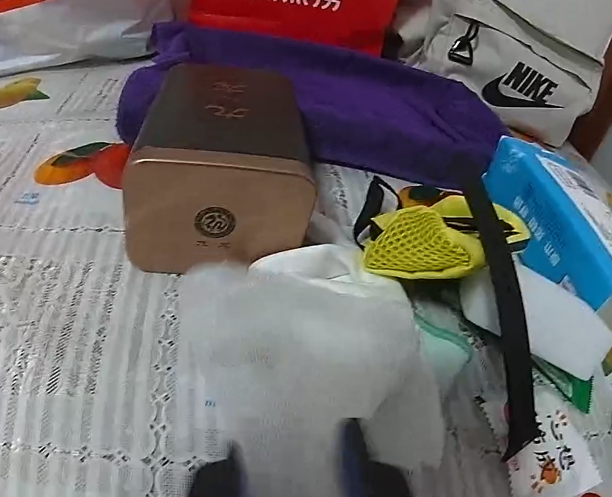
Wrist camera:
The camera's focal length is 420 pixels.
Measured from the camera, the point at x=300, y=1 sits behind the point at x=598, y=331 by 9.5 inches.
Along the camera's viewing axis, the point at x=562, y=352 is 6.8 inches out.
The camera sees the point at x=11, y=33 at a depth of 11.7 inches.
